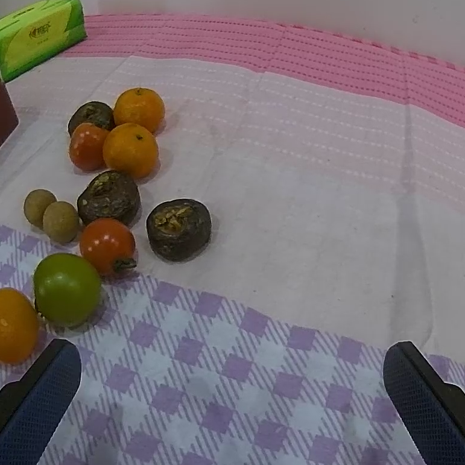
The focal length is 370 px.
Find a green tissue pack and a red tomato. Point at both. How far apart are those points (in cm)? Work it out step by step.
Green tissue pack: pixel (29, 35), depth ≈ 35.0 cm
Red tomato: pixel (107, 242), depth ≈ 18.8 cm
Gap in the image plane ≈ 30.0 cm
Depth gap = 35.0 − 18.8 = 16.2 cm
Straight-line distance = √(gap in the image plane² + depth gap²) = √(30.0² + 16.2²) = 34.1 cm
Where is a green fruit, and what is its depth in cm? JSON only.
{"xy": [66, 280], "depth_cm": 16.5}
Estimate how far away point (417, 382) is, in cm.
8.5
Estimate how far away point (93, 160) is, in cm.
24.5
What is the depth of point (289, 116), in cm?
29.4
